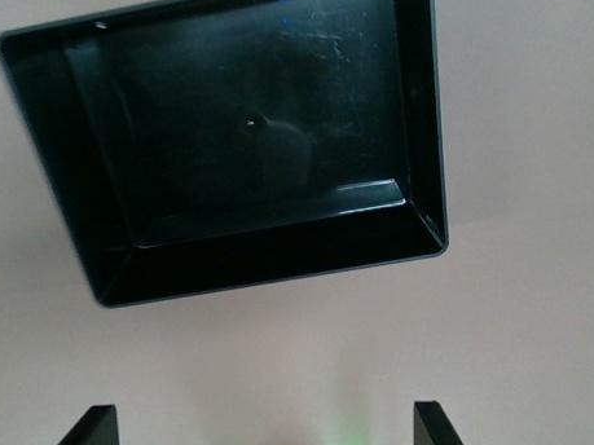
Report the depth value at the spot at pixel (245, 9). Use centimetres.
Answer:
44.2 centimeters
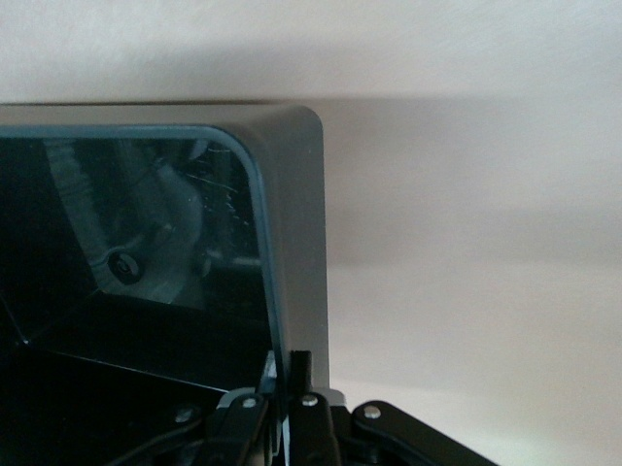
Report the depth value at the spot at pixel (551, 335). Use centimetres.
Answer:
28.8 centimeters
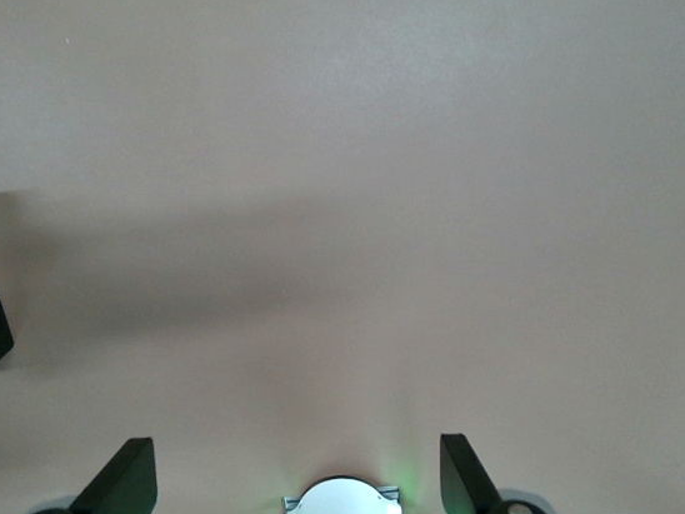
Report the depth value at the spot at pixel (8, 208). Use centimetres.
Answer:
62.1 centimeters
